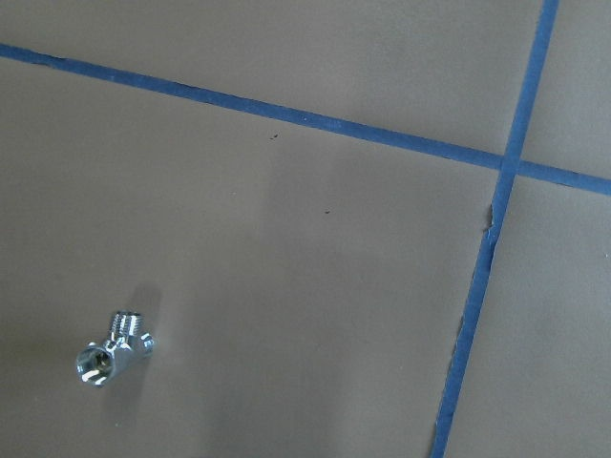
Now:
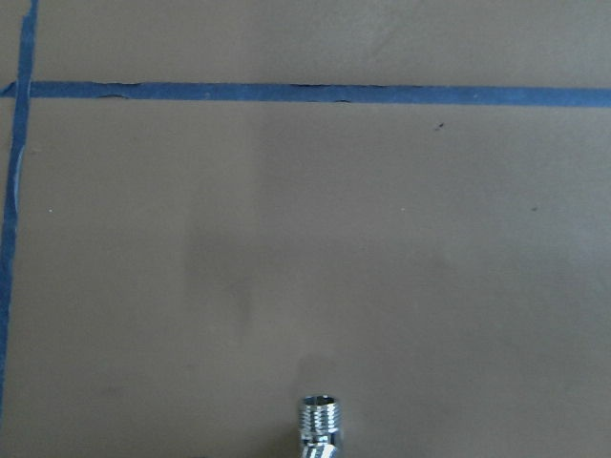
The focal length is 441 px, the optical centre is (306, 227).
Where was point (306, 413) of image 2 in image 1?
[116, 319]
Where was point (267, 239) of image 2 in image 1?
[132, 194]
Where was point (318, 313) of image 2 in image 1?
[157, 256]
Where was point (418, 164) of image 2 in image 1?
[252, 161]
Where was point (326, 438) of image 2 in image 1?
[124, 338]
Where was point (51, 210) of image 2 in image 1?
out of view
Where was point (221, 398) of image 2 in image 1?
[74, 304]
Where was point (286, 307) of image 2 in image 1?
[135, 247]
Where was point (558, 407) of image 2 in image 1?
[310, 359]
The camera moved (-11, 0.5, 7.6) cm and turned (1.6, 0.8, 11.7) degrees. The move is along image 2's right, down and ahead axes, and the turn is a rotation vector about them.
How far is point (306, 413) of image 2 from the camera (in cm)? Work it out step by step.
Match in image 1: (116, 319)
Lens distortion: small
Without the rotation = (116, 319) rotated by (-1.6, -0.8, -11.7) degrees = (131, 370)
Shift in x = 131 − 306 = -175 px
Pixels from centre = 131 − 306 = -175 px
Depth = (focal length × move right − pixels from centre × move ahead) ÷ shift = (441 × (-11) − (-175) × 7.6) ÷ (-175) = (-4851 − (-1330)) ÷ (-175) = -3521 ÷ (-175) = 20.1 cm
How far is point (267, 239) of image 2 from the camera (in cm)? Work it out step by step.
Match in image 1: (132, 194)
Lens distortion: small
Without the rotation = (132, 194) rotated by (-1.6, -0.8, -11.7) degrees = (123, 243)
Shift in x = 123 − 267 = -144 px
Pixels from centre = 123 − 306 = -183 px
Depth = (focal length × move right − pixels from centre × move ahead) ÷ shift = (441 × (-11) − (-183) × 7.6) ÷ (-144) = (-4851 − (-1390.8)) ÷ (-144) = -3460.2 ÷ (-144) = 24.0 cm
